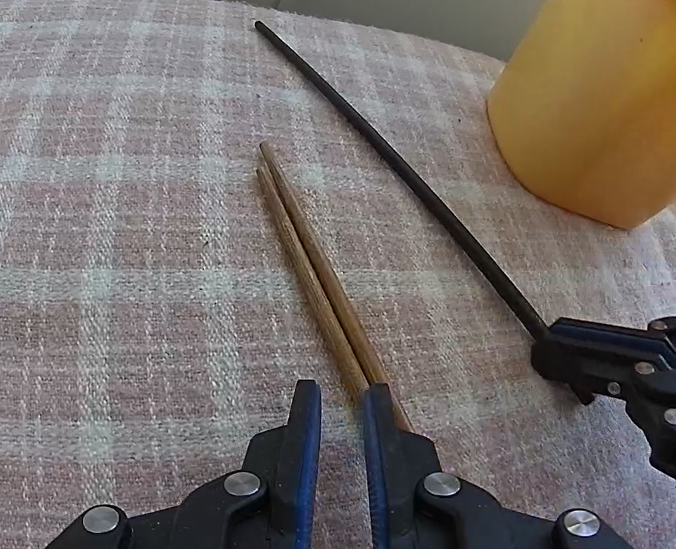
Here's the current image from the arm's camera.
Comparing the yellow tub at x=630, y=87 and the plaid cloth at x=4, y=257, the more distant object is the yellow tub.
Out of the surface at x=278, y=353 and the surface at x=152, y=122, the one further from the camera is the surface at x=152, y=122.
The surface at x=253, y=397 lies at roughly 12.8 centimetres from the camera.
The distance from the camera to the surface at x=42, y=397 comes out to 10.6 centimetres.
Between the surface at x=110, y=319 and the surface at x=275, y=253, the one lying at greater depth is the surface at x=275, y=253.
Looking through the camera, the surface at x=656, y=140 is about 17.0 centimetres away.
